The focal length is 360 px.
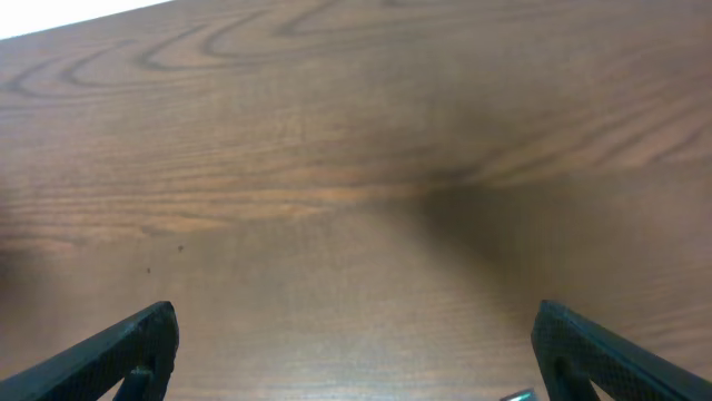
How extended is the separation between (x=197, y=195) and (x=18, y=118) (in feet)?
1.00

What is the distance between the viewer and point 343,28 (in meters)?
0.43

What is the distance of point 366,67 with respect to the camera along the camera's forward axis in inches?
15.90

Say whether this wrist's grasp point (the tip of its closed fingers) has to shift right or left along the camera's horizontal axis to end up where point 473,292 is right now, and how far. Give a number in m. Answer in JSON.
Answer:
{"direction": "right", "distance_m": 0.101}

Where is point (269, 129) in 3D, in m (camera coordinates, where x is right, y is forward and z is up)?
(-0.091, 0.395, 0.076)

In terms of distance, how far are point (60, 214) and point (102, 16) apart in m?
0.31

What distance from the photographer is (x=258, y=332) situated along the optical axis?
1.042 feet

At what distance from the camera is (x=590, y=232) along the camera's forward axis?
302mm

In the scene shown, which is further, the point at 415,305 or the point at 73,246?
the point at 73,246

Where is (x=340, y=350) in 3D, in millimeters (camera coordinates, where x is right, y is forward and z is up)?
(-10, 301, -126)

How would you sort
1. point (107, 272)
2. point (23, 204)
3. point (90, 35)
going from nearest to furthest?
point (107, 272) → point (23, 204) → point (90, 35)

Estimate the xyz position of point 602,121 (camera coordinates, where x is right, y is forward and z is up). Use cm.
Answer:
(23.4, 33.5, 7.2)

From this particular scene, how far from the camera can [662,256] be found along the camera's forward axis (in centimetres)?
28.6

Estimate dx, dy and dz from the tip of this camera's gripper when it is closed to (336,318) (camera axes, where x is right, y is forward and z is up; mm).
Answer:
(-14, 216, -68)

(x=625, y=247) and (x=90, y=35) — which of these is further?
(x=90, y=35)

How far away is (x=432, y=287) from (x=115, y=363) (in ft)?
0.87

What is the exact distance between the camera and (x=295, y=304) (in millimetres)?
321

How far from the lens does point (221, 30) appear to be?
0.46 meters

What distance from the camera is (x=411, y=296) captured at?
307 mm

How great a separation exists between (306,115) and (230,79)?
0.12 metres

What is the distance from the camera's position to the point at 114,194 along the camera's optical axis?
39.9cm

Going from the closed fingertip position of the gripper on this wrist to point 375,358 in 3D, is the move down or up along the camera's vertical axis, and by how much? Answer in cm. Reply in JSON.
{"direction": "down", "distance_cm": 9.5}

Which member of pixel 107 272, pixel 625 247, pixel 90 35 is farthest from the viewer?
pixel 90 35

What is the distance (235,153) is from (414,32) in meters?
0.24

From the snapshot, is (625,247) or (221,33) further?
(221,33)

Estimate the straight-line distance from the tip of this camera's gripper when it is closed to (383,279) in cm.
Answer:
22.6

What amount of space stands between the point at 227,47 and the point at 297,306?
0.33 meters
